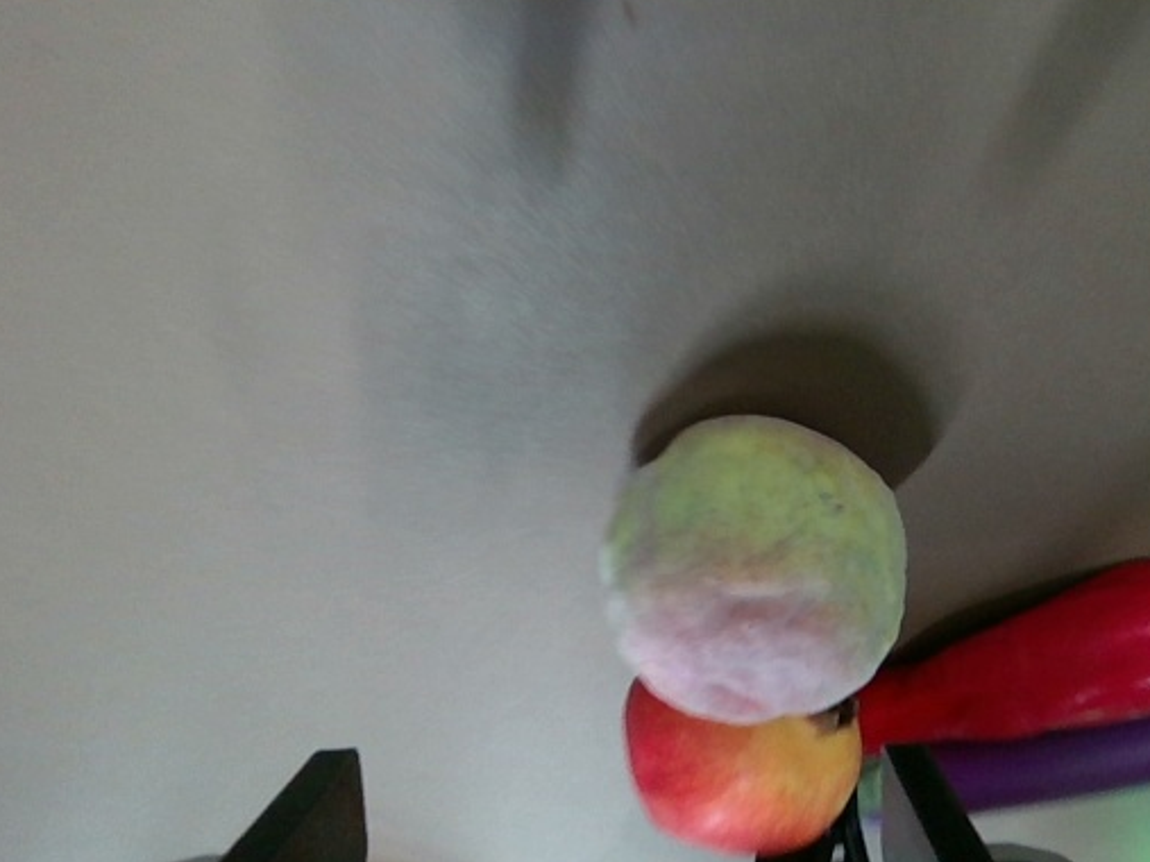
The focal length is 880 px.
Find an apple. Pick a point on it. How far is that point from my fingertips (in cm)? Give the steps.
Where the fingertips would meet: at (623, 761), depth ≈ 16.4 cm
Apple: at (763, 788), depth ≈ 26.7 cm
Ahead = object depth - fingertip depth = 26.7 - 16.4 = 10.3 cm
Right of the fingertips ≈ 3.6 cm
Down from the fingertips ≈ 4.6 cm
Distance = √(ahead² + right² + down²) = √(10.3² + 3.6² + 4.6²) = 11.8 cm
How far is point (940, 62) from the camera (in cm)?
16.1
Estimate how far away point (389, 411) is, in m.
0.24
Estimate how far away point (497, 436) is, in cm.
24.2
